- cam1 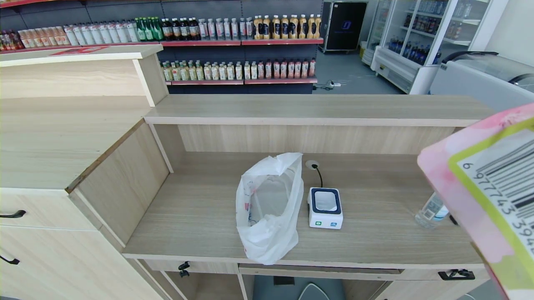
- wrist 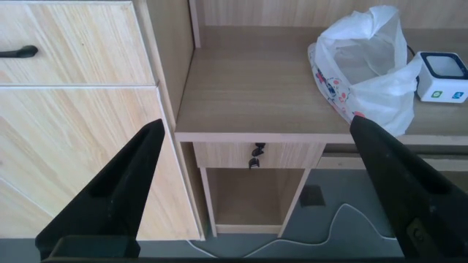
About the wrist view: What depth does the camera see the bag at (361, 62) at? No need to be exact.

613 millimetres

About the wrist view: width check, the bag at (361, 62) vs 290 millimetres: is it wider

no

